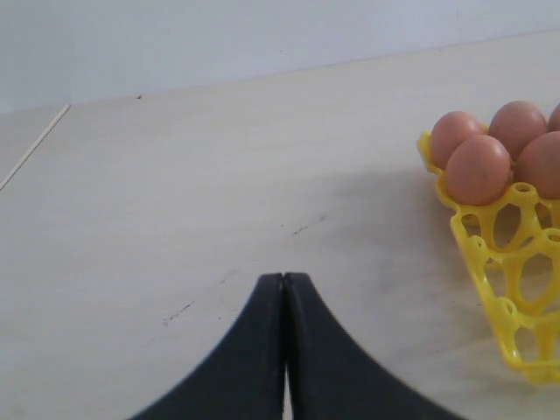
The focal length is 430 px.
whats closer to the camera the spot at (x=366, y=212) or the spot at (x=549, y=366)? the spot at (x=549, y=366)
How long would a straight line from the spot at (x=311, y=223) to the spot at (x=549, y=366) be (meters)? approximately 0.196 m
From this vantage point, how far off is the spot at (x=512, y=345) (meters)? approximately 0.232 m
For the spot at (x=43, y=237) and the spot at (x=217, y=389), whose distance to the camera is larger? the spot at (x=43, y=237)
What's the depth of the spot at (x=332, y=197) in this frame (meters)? approximately 0.394 m
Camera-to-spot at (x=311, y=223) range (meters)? approximately 0.371 m
